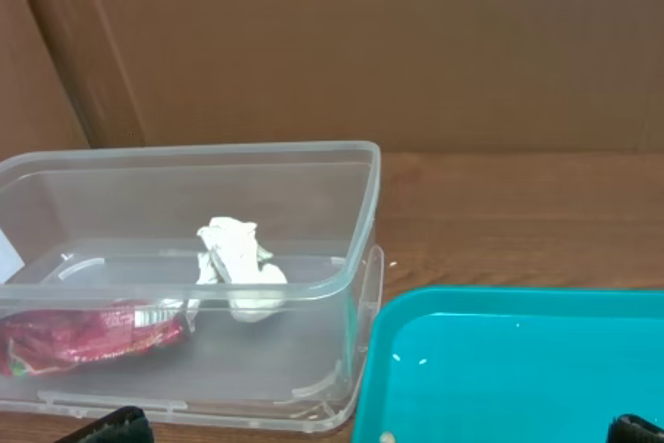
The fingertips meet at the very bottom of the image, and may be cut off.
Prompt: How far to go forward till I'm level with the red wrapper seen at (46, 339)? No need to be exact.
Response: Around 15 centimetres to go.

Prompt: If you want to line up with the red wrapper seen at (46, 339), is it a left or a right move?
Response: Confirmed: left.

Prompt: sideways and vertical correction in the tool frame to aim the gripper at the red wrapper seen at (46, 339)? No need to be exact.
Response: Shift 19 centimetres to the left and 8 centimetres down.

